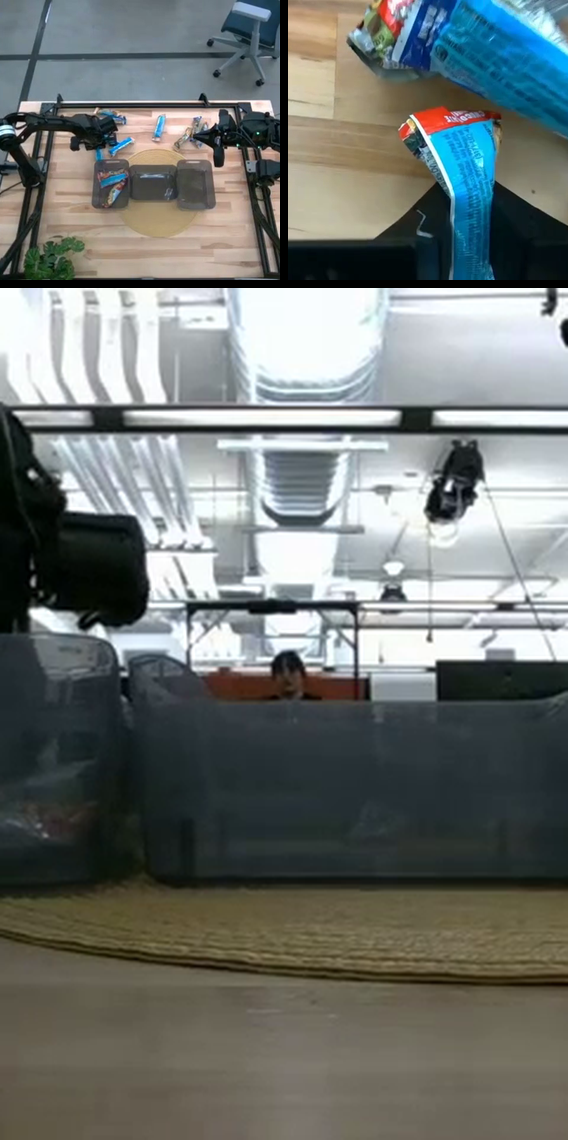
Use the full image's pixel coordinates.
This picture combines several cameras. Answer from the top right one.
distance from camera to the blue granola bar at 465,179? 7.7cm or so.
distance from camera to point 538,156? 11.0cm or so.
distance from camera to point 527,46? 6.9cm or so.
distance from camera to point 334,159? 11.4cm or so.
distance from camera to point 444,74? 8.3cm or so.
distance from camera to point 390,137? 11.1cm or so.
